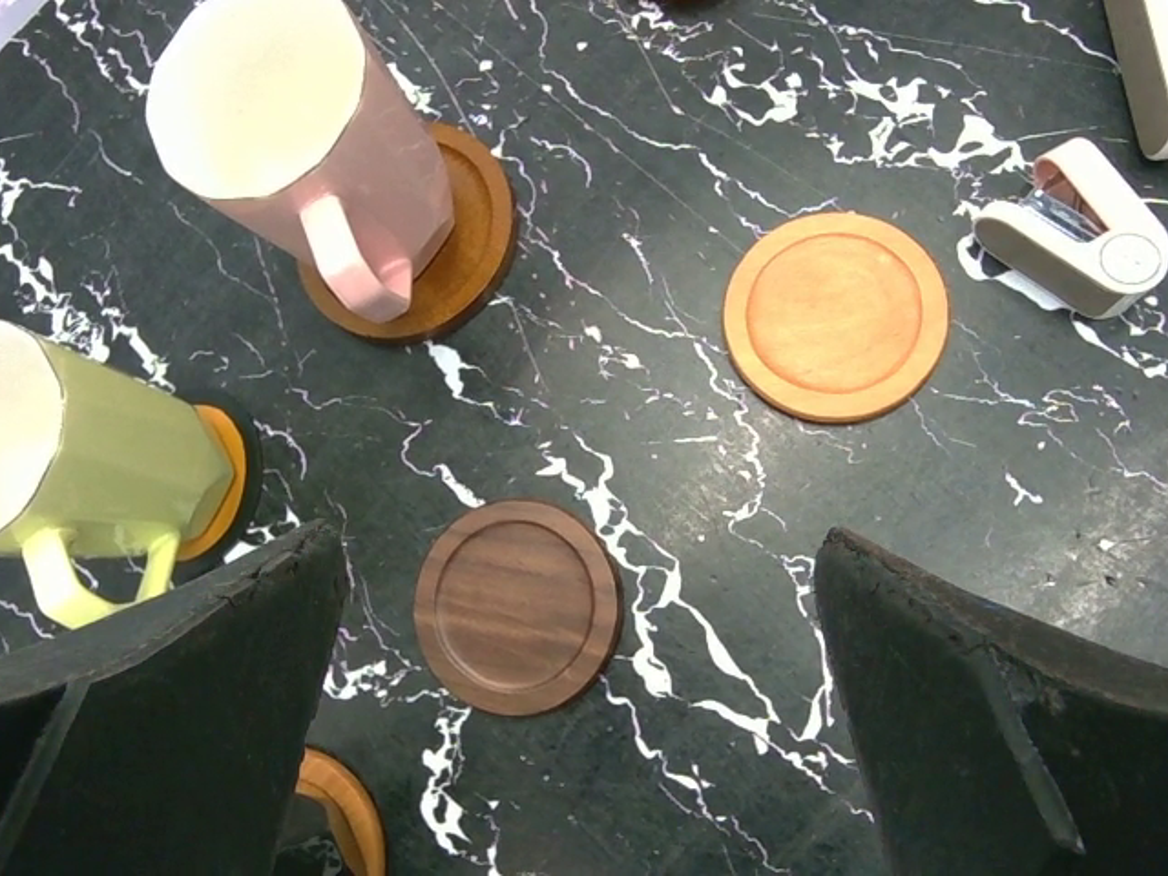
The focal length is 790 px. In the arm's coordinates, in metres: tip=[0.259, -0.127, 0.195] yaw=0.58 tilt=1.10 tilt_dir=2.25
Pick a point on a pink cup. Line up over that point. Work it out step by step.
Pink cup: pixel (294, 141)
Spot straight below the gripper: (666, 581)
Offset right in the image ≈ -0.111 m
Offset up in the image ≈ 0.139 m
Image right, in the arm's axes = (cos(yaw), sin(yaw)) = (cos(0.58), sin(0.58)) = (0.836, 0.548)
Image up, in the arm's axes = (-sin(yaw), cos(yaw)) = (-0.548, 0.836)
Move = offset right * image right + offset up * image up = -0.111 * (0.836, 0.548) + 0.139 * (-0.548, 0.836) = (-0.169, 0.055) m
New position = tip + move = (0.259, -0.127) + (-0.169, 0.055) = (0.090, -0.072) m
Distance to move = sqrt((-0.169)^2 + 0.055^2) = 0.178 m
Lined up already (within 0.02 m)? 0.178 >= 0.02, so no
